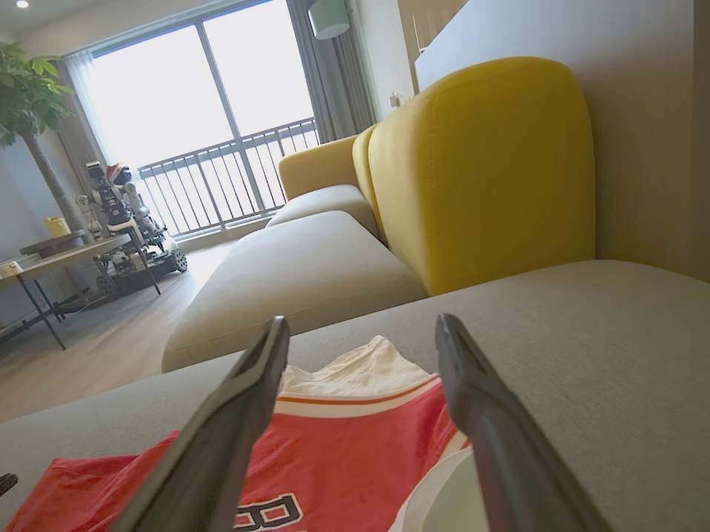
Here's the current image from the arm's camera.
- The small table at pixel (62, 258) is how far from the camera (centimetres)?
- approx. 195.7 centimetres
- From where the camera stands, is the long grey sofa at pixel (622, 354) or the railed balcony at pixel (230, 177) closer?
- the long grey sofa
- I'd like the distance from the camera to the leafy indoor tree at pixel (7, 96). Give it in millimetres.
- approx. 2270 millimetres
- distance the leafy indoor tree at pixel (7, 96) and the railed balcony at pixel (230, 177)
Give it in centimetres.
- approx. 161.4 centimetres
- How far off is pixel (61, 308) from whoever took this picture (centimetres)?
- approx. 240.7 centimetres
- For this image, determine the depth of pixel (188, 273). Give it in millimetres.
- approx. 2718 millimetres
